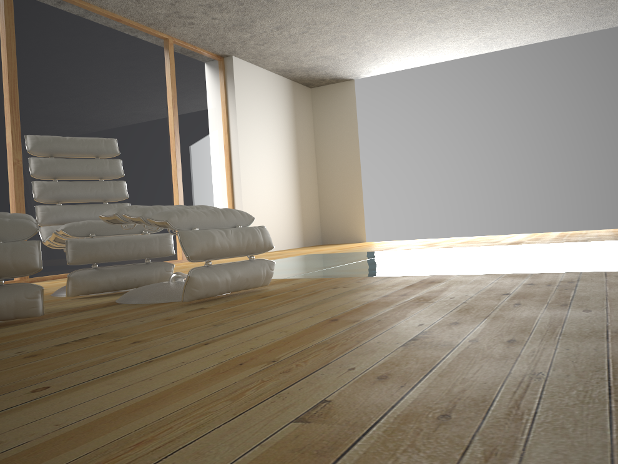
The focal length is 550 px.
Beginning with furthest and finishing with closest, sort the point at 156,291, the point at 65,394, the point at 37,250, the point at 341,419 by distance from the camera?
1. the point at 156,291
2. the point at 37,250
3. the point at 65,394
4. the point at 341,419

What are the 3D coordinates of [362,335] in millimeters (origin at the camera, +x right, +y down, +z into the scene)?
(134, 256, 1387)

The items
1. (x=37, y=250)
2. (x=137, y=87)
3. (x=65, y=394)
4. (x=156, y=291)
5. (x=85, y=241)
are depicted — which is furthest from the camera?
(x=137, y=87)

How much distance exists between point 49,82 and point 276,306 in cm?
360

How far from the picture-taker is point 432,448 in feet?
2.22

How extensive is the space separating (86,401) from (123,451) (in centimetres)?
29

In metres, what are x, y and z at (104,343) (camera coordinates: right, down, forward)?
(-0.56, 0.30, 1.52)

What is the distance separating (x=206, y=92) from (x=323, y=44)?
1505mm

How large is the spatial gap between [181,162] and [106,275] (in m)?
3.33

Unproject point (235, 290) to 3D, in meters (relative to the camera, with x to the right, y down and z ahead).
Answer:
(-0.32, 0.26, 2.43)

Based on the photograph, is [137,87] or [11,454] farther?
[137,87]

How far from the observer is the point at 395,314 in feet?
5.45

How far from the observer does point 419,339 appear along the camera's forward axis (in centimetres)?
129

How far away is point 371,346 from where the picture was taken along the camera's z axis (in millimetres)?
1248

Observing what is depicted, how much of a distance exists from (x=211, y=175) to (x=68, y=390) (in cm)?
554

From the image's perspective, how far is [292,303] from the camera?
2.07 m

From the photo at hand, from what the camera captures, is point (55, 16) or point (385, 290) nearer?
point (385, 290)

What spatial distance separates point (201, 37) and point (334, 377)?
224 inches

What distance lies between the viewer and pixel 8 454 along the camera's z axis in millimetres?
750

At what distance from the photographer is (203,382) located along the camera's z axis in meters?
1.05

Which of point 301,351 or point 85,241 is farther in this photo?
point 85,241

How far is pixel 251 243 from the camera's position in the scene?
249cm

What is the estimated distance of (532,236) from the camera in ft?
20.3
